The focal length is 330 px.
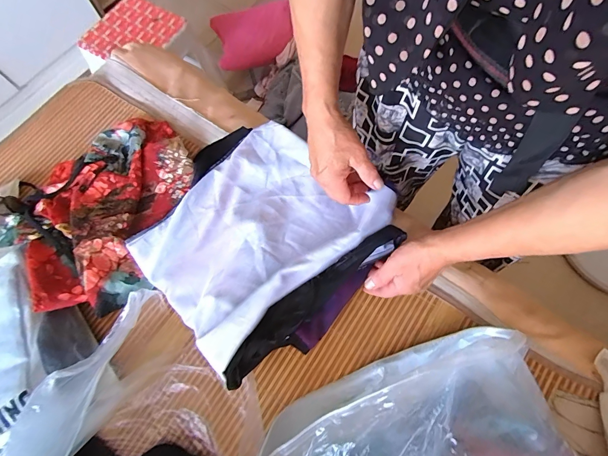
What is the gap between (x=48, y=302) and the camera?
1.430 feet

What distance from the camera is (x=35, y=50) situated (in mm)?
1207

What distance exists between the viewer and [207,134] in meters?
0.575

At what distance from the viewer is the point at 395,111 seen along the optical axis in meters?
0.406

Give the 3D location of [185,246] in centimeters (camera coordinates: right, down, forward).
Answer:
(-16.7, 2.6, 46.9)

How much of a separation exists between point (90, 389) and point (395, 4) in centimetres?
42.2

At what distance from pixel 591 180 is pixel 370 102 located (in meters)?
0.263

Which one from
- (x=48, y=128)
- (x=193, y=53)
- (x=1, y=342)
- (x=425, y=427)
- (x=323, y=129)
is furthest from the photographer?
(x=193, y=53)

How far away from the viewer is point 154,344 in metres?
0.456

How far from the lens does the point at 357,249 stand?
1.453ft

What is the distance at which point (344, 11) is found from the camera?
34.0cm

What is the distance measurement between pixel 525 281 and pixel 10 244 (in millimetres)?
1164

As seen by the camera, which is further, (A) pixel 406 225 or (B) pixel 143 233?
(A) pixel 406 225

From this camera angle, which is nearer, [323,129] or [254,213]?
[323,129]

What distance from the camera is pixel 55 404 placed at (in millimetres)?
306

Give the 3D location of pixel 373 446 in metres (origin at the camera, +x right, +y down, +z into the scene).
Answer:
(0.065, 0.205, 0.311)

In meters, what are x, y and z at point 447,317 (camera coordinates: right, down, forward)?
(0.198, 0.124, 0.459)

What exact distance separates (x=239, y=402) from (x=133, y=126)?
46.4 cm

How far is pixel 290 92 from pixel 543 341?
3.075 ft

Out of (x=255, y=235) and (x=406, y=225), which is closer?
(x=255, y=235)

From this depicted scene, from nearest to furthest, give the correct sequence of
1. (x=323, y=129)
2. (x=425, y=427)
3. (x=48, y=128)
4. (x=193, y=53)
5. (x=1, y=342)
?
(x=425, y=427)
(x=323, y=129)
(x=1, y=342)
(x=48, y=128)
(x=193, y=53)

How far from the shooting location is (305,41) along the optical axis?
34.4 centimetres

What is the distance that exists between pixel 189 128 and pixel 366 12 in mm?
444
